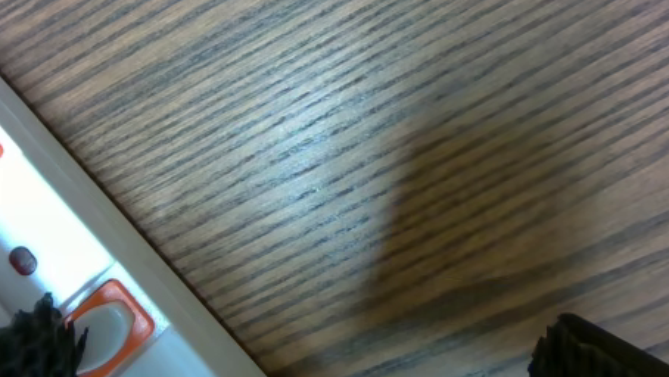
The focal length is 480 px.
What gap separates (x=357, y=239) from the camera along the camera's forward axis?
0.121 m

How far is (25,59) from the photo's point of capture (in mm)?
127

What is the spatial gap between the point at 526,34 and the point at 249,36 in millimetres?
68

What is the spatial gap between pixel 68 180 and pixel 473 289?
0.102 meters

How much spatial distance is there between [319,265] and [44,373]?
0.204 ft

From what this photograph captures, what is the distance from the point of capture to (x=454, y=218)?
0.118m

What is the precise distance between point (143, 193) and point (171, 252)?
0.68 inches

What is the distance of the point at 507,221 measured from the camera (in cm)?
11.7

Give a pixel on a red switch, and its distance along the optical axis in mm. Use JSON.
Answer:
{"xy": [109, 326], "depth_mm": 104}

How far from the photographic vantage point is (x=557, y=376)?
0.317ft

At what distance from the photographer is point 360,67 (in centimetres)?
11.8

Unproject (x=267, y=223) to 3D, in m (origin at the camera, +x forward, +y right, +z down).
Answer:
(0.123, -0.017, 0.009)

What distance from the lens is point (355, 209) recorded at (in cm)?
12.0

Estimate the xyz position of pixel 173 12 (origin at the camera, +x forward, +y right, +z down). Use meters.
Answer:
(0.122, -0.043, -0.046)

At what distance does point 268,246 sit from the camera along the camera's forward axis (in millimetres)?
123
